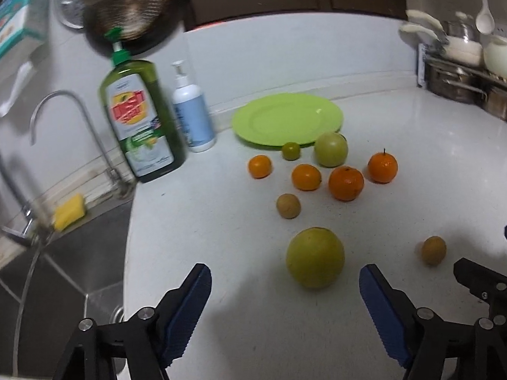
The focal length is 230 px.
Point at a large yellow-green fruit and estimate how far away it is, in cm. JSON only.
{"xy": [316, 253], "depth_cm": 16.9}
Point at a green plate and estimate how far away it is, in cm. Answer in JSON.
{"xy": [278, 119], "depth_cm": 45.8}
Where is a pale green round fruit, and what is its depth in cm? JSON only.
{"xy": [330, 149], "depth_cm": 30.7}
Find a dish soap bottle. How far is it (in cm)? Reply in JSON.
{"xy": [139, 116], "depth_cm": 30.8}
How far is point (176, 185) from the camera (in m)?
0.355
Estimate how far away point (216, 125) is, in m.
0.492
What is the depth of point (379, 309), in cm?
8.5
